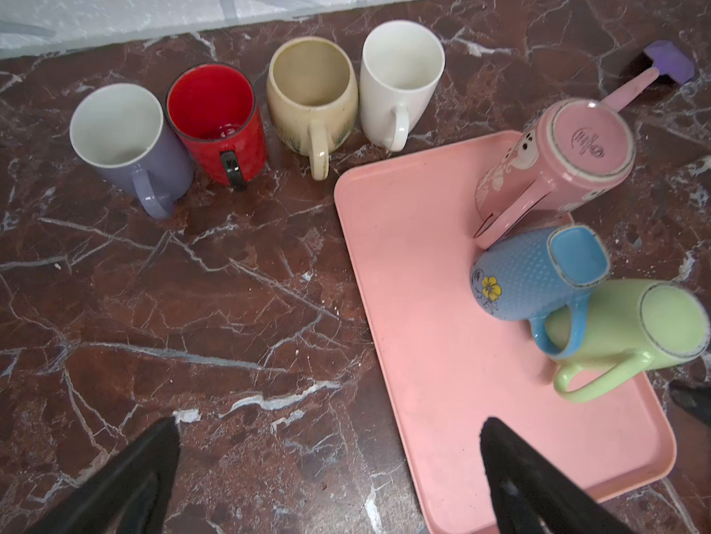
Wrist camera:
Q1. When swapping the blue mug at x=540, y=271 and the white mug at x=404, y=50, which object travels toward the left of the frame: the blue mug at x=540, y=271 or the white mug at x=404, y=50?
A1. The blue mug

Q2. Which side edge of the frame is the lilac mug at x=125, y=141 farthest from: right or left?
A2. Right

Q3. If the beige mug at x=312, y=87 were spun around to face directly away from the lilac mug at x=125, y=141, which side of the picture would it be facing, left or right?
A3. Right

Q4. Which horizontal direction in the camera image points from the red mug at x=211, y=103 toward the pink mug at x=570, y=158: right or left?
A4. Right

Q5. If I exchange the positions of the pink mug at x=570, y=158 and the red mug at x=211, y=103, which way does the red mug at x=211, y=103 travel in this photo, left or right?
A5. Right

